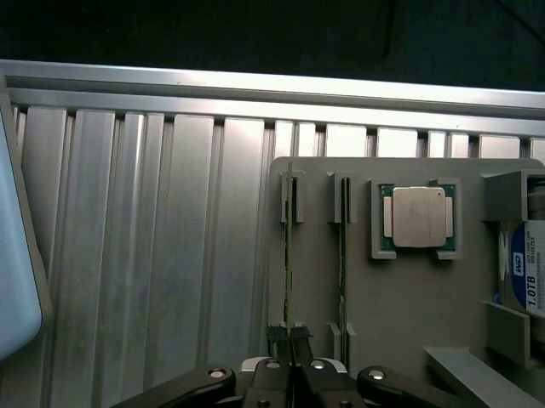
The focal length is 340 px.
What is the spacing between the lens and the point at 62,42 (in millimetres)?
1140

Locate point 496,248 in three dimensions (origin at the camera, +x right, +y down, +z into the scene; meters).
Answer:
(0.168, 0.031, 0.248)

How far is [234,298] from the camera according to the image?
25.7cm

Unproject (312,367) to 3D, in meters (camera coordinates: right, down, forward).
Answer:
(0.012, 0.047, 0.098)

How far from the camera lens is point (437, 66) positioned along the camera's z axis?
114.2cm

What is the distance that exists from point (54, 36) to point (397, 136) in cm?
133.5

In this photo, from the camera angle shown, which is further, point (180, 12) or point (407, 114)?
point (180, 12)

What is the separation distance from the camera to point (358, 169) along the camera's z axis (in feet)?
0.83

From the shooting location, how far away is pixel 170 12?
1149mm

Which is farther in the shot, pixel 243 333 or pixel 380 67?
pixel 380 67

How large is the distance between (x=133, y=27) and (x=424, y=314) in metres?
1.28

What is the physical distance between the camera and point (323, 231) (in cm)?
25.0

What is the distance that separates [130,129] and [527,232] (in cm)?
29.2

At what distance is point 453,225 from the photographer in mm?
240

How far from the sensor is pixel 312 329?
245 mm

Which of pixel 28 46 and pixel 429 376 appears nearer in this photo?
pixel 429 376

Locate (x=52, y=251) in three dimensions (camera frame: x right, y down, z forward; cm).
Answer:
(-17.2, 3.4, 26.1)

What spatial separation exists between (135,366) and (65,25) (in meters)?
1.32

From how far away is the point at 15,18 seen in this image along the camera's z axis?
1.15 meters

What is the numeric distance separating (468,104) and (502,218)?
9.5cm

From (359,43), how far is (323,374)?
1251 mm
